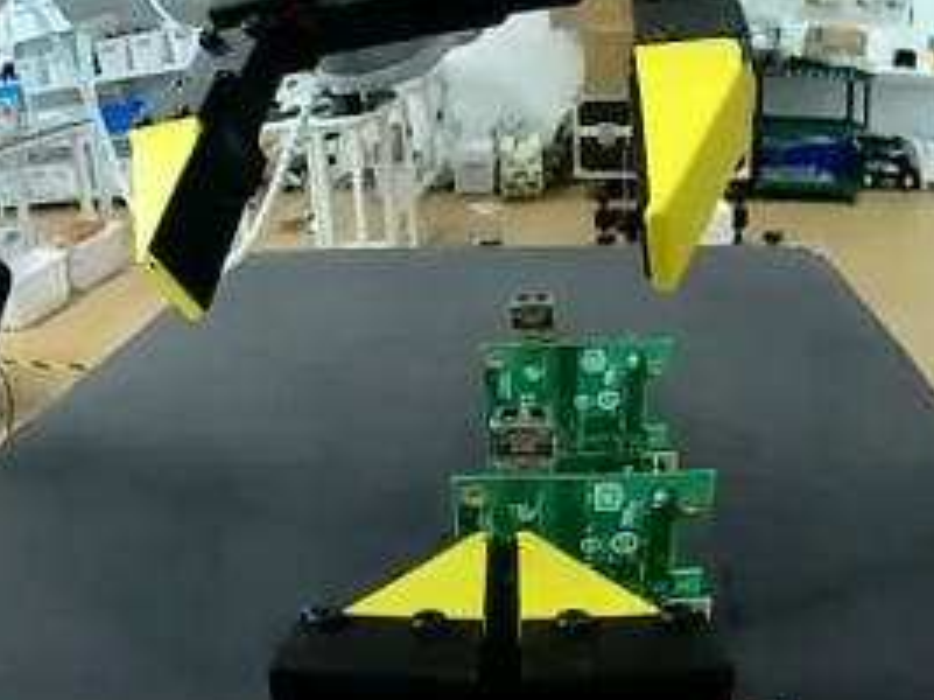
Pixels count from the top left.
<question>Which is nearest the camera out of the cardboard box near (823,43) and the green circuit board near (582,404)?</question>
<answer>green circuit board</answer>
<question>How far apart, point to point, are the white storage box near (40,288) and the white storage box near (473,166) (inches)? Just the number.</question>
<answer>92.7</answer>
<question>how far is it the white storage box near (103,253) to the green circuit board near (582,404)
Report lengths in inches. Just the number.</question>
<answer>137.3</answer>
